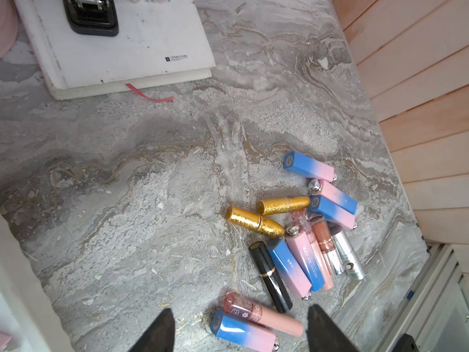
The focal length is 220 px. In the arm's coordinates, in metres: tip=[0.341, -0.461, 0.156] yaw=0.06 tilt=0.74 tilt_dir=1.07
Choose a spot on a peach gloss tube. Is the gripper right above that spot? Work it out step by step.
Peach gloss tube: at (239, 306)
Spot straight below the gripper: (181, 264)
Gap right in the picture ≈ 0.061 m
Gap up in the picture ≈ -0.043 m
Picture right, in the arm's axes = (cos(yaw), sin(yaw)) = (cos(0.06), sin(0.06)) = (0.998, 0.060)
Picture up, in the arm's axes = (-sin(yaw), cos(yaw)) = (-0.060, 0.998)
Move = gap right × picture right + gap up × picture up = 0.061 × (0.998, 0.060) + (-0.043) × (-0.060, 0.998) = (0.063, -0.039) m
New position = tip + move = (0.341, -0.461) + (0.063, -0.039) = (0.404, -0.500) m
Distance to move = √(0.063² + (-0.039)²) = 0.074 m
Lined up (within 0.02 m)? 0.074 ≥ 0.02, so no
